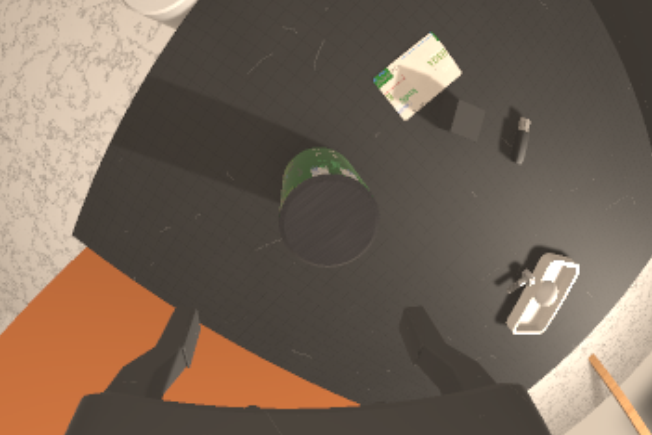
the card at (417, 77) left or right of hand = right
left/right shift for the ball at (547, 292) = right by 14 inches
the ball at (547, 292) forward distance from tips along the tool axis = 6 inches
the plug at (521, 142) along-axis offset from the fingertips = 7 inches
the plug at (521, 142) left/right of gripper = right
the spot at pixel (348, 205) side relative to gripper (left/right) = right
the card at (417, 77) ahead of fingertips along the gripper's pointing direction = 8 inches
